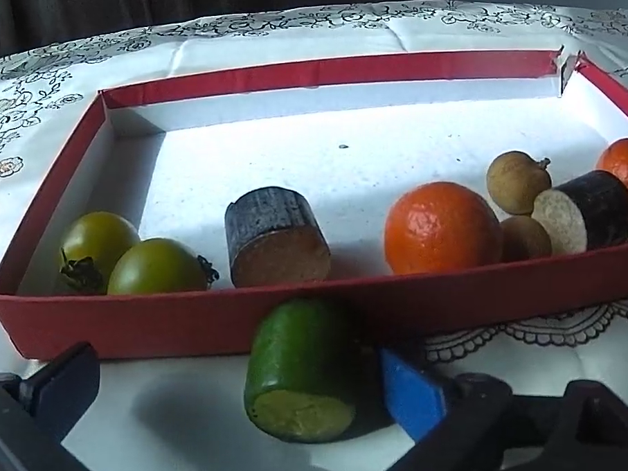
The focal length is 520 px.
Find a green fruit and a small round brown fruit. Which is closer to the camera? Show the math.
Green fruit: at (154, 266), depth ≈ 16.5 cm
Small round brown fruit: at (516, 179), depth ≈ 19.8 cm
Comparison: 16.5 < 19.8
Closer: green fruit
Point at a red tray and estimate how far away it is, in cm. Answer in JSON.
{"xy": [216, 323], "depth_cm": 15.6}
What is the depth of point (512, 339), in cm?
15.9
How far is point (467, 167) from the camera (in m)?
0.244
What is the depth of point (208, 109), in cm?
30.7
